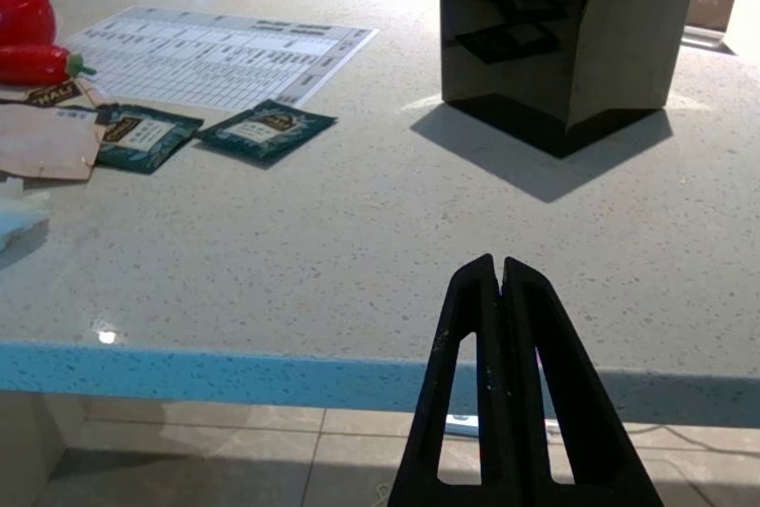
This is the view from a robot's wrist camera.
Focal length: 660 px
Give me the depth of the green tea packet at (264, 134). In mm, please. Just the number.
509

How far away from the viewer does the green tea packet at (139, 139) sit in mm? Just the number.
500

